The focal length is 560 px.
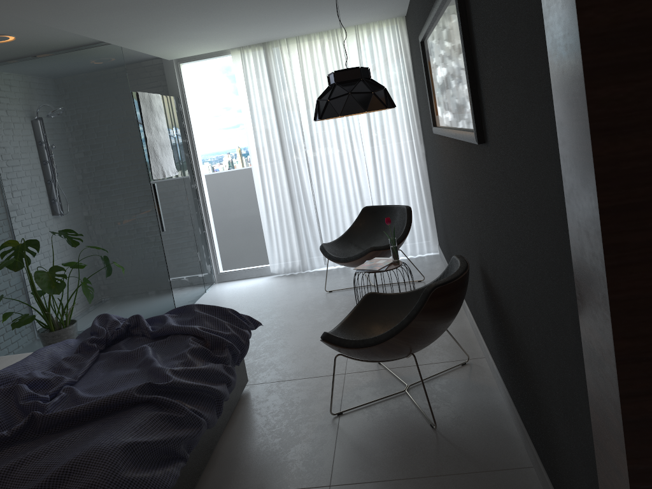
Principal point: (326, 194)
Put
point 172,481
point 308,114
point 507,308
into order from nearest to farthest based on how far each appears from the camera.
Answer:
point 172,481, point 507,308, point 308,114

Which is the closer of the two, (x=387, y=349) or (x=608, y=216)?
(x=608, y=216)

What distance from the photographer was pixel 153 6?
3.71 meters

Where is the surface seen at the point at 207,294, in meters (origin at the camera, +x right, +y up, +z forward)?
(-1.24, -1.05, 5.91)

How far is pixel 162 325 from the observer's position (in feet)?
10.1

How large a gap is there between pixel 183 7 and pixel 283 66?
2.11 metres

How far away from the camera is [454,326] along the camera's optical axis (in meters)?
3.92

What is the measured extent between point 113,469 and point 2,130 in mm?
4127

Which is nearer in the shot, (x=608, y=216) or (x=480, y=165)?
(x=608, y=216)

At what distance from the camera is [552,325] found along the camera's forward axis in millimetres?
1678

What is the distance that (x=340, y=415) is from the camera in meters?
2.98

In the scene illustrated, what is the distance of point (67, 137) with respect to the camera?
5.03m

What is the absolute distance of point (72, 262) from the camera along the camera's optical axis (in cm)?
493

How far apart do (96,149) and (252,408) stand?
2.92 meters

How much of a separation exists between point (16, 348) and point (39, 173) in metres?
1.58

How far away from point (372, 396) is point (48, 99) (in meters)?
3.85

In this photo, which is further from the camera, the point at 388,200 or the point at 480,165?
the point at 388,200

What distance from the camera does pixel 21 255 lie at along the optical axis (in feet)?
15.3

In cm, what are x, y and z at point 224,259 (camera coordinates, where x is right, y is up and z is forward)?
(-115, -74, 636)

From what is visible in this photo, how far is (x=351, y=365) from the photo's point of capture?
3.58m

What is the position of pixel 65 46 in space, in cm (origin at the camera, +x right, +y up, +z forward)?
(-221, 126, 478)

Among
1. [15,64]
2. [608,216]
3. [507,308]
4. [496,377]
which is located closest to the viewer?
[608,216]

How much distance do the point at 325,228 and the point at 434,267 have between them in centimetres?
125
